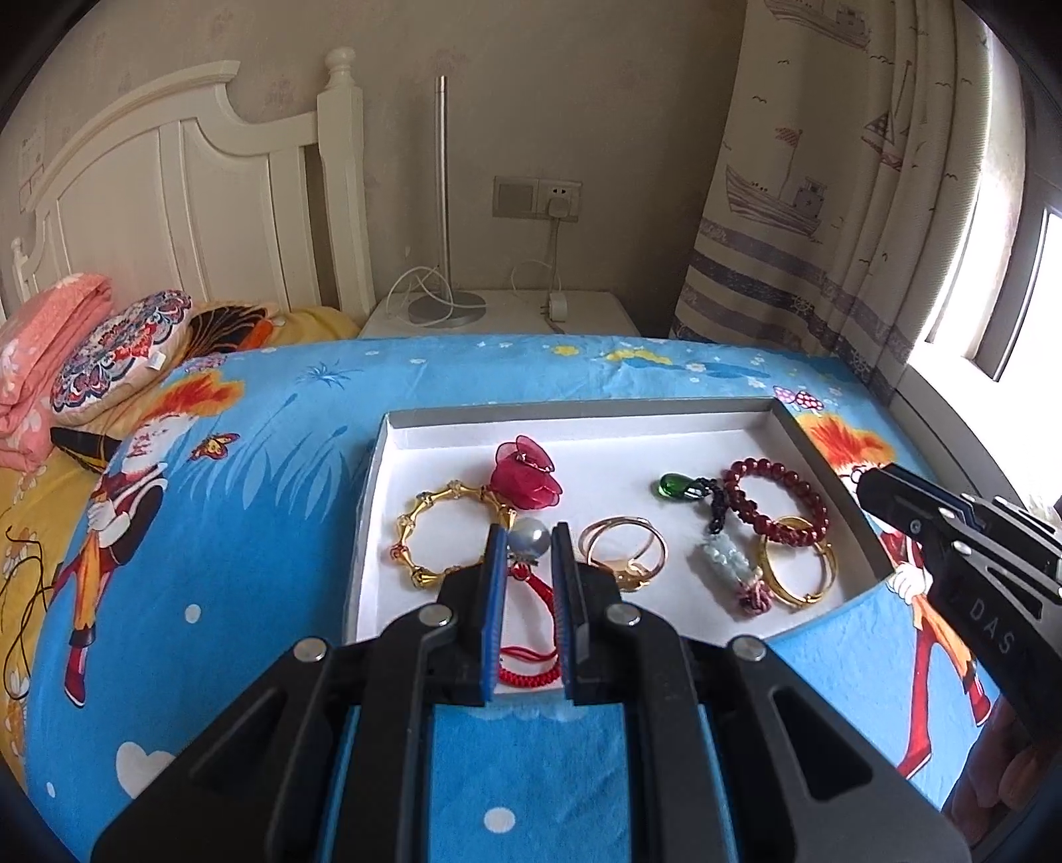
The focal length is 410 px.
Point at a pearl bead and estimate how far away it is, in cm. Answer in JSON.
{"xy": [529, 538], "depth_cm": 12.0}
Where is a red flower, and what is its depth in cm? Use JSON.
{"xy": [522, 477], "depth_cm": 21.6}
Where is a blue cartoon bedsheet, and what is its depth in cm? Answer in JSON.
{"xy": [208, 552], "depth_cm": 18.6}
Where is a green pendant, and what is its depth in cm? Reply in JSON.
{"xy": [676, 486], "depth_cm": 23.7}
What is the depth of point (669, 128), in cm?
61.5
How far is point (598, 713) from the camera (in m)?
0.15
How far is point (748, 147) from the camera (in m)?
0.43
